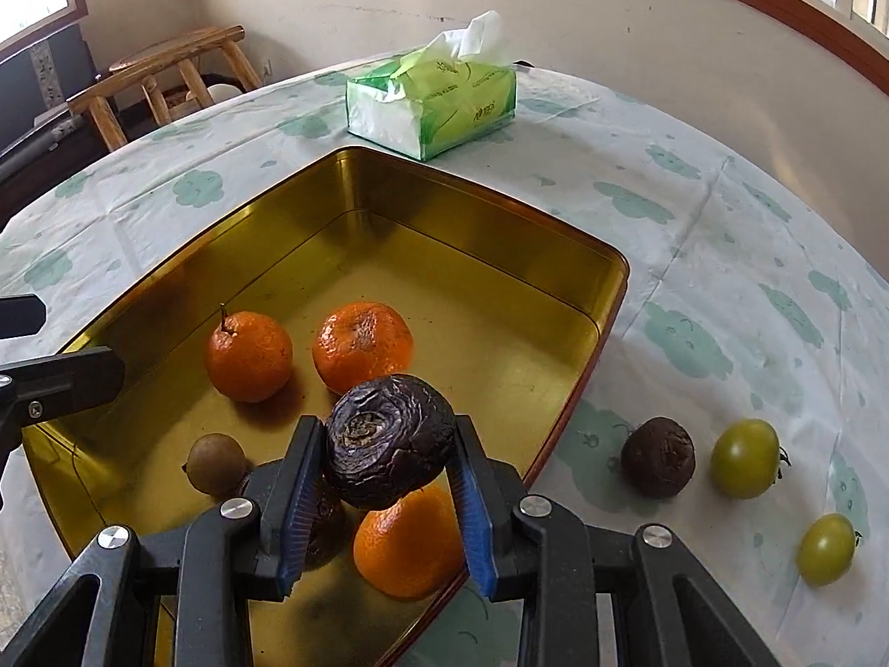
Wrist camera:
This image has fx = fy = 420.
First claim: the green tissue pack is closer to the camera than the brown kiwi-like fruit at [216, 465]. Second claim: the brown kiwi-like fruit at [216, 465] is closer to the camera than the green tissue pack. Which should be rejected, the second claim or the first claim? The first claim.
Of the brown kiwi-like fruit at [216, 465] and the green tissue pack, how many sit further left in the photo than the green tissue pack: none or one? One.
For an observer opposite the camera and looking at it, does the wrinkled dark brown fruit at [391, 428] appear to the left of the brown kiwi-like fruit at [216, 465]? Yes.
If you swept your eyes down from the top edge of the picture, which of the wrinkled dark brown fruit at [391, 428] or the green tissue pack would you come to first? The green tissue pack.
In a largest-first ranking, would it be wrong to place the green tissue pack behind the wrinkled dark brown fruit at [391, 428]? Yes.
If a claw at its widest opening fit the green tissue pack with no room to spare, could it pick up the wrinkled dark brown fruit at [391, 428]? Yes.
